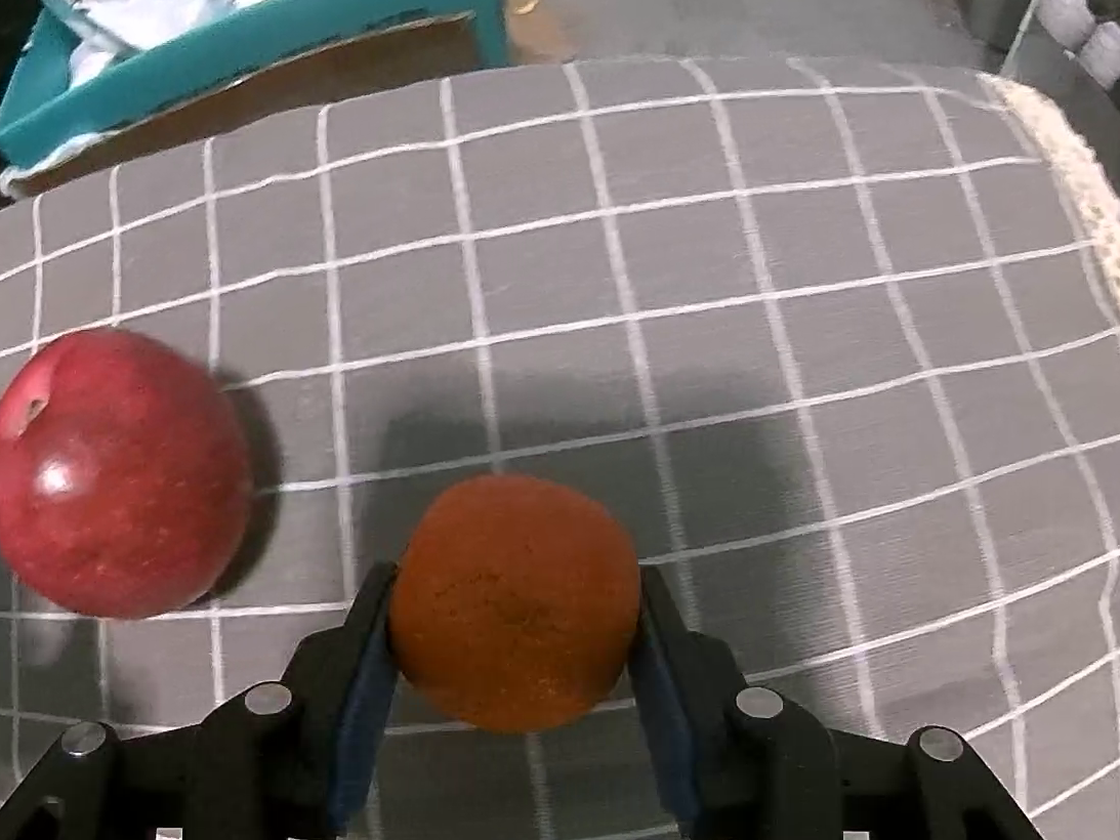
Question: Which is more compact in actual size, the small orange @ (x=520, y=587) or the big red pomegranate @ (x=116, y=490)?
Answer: The small orange

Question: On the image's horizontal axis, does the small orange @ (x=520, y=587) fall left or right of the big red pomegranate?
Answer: Right

